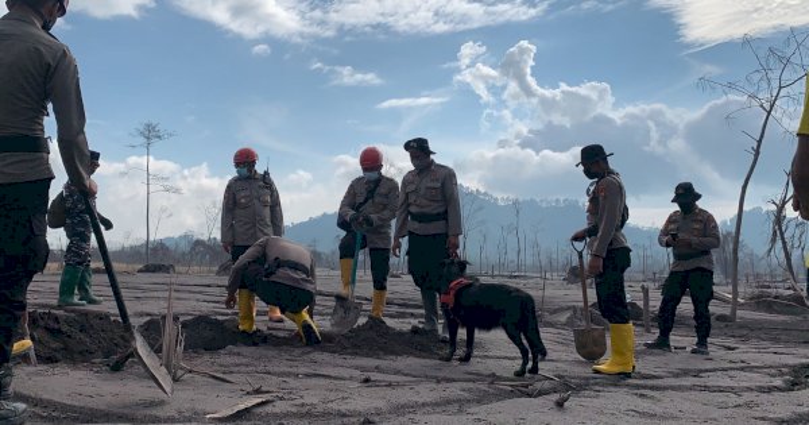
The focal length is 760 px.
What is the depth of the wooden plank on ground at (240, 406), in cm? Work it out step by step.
Opposite edges: (209, 419), (274, 395)
True span ≈ 35.5 cm
Apparent span = √((274 - 209)² + (419 - 395)²) = 69 px
Depth = focal length × true span / apparent span = 760 × 35.5 / 69 = 391.0 cm
